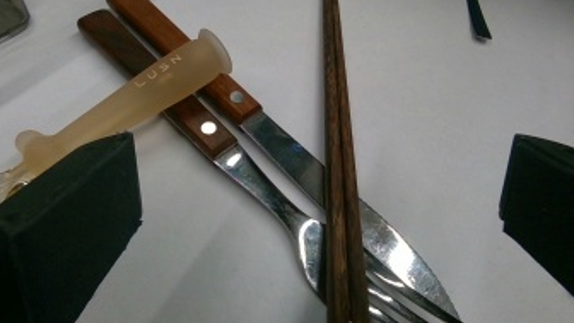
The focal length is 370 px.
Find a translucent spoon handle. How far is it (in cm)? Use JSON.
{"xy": [195, 64], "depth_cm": 14.1}
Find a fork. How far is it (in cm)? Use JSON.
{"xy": [400, 306], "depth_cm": 12.0}
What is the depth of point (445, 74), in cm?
20.2
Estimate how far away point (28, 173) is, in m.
0.118
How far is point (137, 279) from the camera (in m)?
0.115
